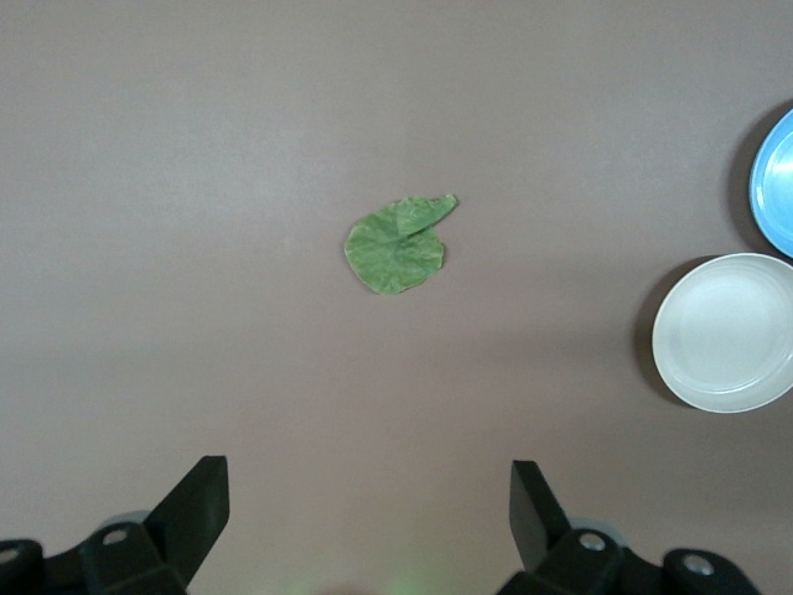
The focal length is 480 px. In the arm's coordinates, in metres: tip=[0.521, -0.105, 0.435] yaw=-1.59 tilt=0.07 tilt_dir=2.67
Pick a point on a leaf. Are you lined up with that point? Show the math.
Leaf: at (392, 248)
Spot straight below the gripper: (403, 299)
Gap right in the picture ≈ -0.013 m
Gap up in the picture ≈ 0.063 m
Picture right, in the arm's axes = (cos(yaw), sin(yaw)) = (cos(-1.59), sin(-1.59)) = (-0.019, -1.000)
Picture up, in the arm's axes = (-sin(yaw), cos(yaw)) = (1.000, -0.019)
Move = gap right · picture right + gap up · picture up = -0.013 · (-0.019, -1.000) + 0.063 · (1.000, -0.019) = (0.063, 0.012) m
Goal = tip + move = (0.521, -0.105) + (0.063, 0.012) = (0.584, -0.093) m
Length of the move = √(0.063² + 0.012²) = 0.064 m
Lined up (within 0.02 m)? 0.064 ≥ 0.02, so no
